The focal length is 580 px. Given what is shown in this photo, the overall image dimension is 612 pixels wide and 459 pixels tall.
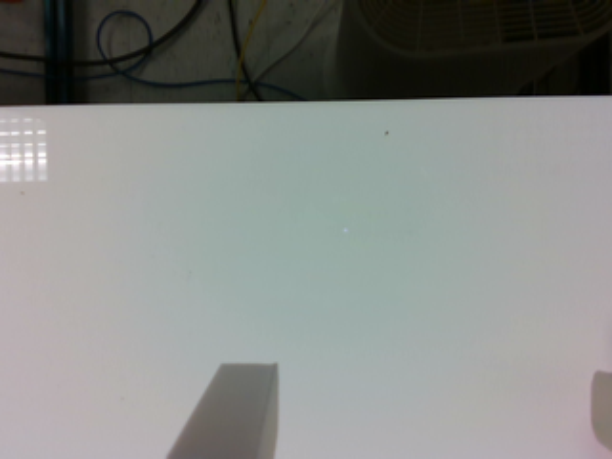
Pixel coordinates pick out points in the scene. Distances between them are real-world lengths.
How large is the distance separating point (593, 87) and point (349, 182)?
1.14 meters

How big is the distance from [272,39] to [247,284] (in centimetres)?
100.7

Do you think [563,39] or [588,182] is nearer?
[588,182]

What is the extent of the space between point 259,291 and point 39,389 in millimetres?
127

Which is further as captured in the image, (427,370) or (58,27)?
(58,27)

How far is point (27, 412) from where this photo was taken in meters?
0.31

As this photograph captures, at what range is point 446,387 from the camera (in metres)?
0.31

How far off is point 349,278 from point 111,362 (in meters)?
0.13

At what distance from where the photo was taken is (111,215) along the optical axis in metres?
0.31

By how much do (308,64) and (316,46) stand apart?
0.04m

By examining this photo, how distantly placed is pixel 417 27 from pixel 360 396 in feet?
1.93

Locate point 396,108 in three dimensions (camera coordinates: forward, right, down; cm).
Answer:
(31.3, 4.8, -6.4)

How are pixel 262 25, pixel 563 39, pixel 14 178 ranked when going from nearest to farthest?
1. pixel 14 178
2. pixel 563 39
3. pixel 262 25

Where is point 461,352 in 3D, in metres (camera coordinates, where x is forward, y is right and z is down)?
(0.314, 0.082, 0.066)

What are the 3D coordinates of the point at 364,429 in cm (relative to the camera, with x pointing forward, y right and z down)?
(31.4, 3.0, 10.7)

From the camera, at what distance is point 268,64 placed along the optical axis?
122.7 cm

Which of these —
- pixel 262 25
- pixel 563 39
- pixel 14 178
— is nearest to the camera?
pixel 14 178

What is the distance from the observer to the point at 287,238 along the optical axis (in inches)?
12.32

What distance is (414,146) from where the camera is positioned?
0.31m

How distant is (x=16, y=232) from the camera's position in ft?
1.02

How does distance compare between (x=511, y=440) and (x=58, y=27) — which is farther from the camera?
(x=58, y=27)

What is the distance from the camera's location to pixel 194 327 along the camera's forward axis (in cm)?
31.3

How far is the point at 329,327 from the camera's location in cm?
31.3
